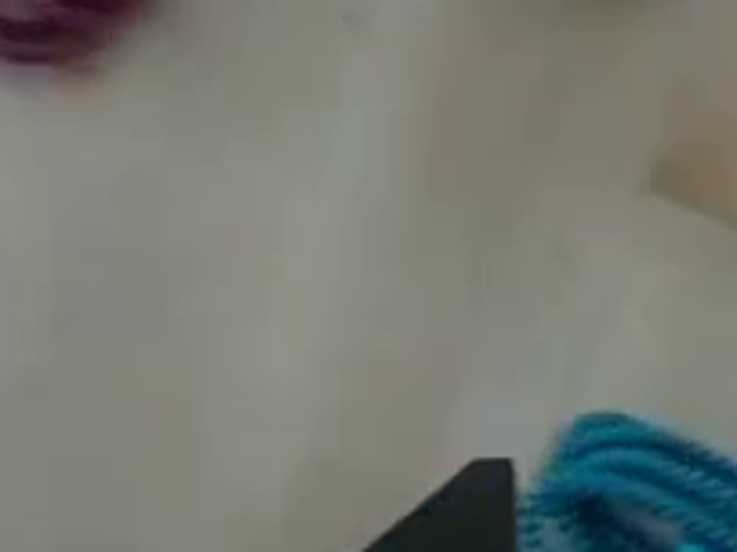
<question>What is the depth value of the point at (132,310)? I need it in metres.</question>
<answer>Approximately 0.190 metres.</answer>
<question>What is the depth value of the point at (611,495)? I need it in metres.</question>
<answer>Approximately 0.171 metres.</answer>
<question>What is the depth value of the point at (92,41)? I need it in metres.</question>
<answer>Approximately 0.200 metres.</answer>
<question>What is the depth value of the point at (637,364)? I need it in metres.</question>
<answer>Approximately 0.189 metres.</answer>
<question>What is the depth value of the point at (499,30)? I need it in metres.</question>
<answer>Approximately 0.204 metres.</answer>
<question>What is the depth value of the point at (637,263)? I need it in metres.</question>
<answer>Approximately 0.194 metres.</answer>
